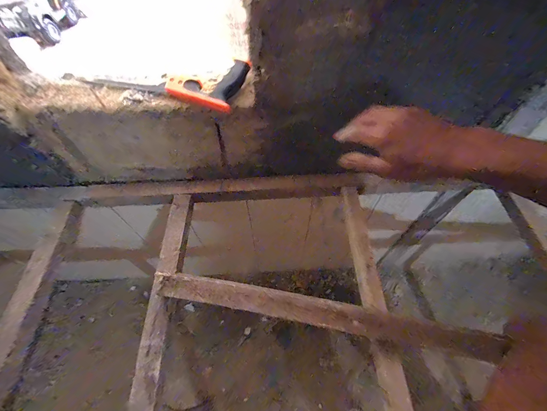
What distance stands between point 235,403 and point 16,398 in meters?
0.38

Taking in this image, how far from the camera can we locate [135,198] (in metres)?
0.68

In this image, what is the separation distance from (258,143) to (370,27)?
309 mm

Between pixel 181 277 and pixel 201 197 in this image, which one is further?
pixel 201 197

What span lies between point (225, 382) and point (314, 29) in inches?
24.61

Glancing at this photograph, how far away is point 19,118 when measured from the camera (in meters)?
0.53

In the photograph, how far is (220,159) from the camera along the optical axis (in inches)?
25.82

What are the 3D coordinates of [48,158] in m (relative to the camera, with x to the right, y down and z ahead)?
(-0.532, -0.112, 0.616)

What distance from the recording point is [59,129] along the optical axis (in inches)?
22.78

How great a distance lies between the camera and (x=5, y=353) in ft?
1.68

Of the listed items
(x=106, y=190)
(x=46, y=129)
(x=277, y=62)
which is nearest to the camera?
(x=277, y=62)

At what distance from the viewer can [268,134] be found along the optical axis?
599 millimetres

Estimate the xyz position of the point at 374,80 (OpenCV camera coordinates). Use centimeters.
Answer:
(18.9, -23.3, 48.7)

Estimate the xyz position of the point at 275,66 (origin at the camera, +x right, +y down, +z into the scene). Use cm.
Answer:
(0.4, -25.1, 47.0)

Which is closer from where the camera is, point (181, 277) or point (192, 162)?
point (181, 277)

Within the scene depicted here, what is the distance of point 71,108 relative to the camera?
52.8cm

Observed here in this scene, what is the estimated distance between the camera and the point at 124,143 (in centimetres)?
62.5

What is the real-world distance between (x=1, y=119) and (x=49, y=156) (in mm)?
113

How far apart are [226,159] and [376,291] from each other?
453 millimetres

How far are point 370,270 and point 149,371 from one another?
447mm

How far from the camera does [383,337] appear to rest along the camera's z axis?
48.6cm

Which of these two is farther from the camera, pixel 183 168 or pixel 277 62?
pixel 183 168

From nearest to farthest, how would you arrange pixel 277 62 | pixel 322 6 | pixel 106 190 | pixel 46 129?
pixel 322 6, pixel 277 62, pixel 46 129, pixel 106 190
